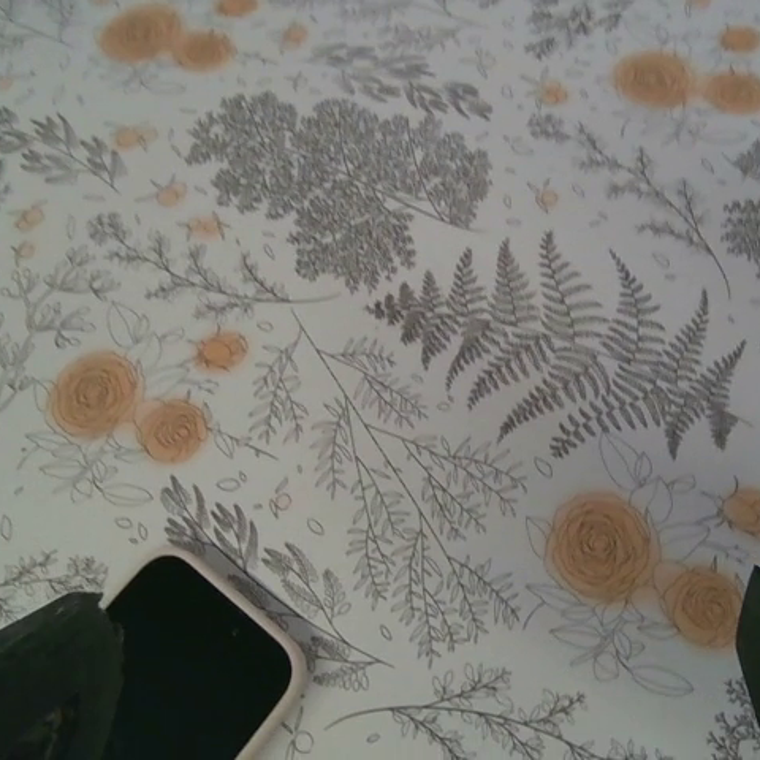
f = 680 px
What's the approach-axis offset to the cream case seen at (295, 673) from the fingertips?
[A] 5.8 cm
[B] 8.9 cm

B

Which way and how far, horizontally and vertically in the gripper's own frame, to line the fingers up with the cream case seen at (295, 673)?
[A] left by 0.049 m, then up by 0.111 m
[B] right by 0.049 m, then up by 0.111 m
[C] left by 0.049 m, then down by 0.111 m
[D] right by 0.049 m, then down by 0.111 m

C

